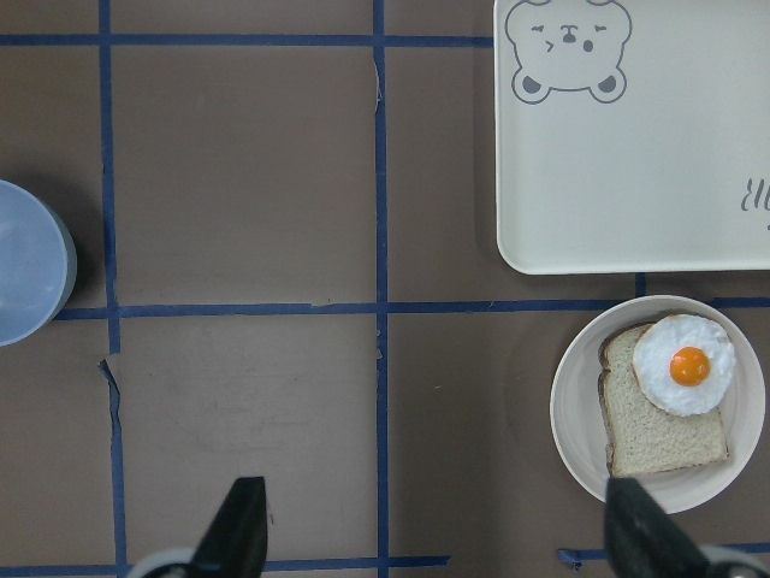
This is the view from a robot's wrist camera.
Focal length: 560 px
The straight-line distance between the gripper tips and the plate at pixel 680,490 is 0.449 metres.
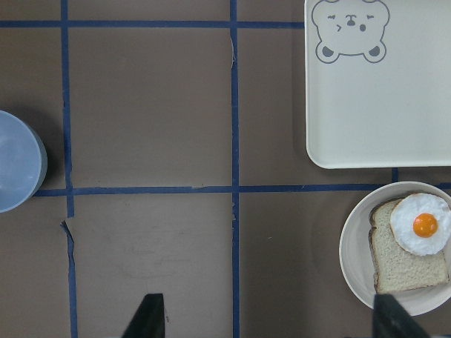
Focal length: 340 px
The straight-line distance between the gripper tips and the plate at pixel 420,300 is 0.449 metres.
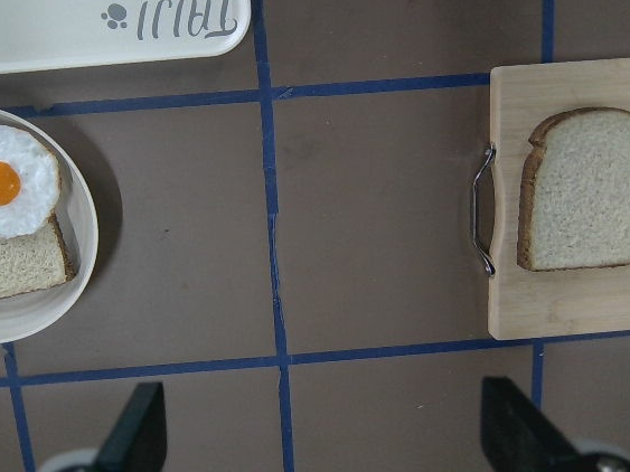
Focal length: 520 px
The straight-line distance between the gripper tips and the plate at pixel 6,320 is 0.377 metres.
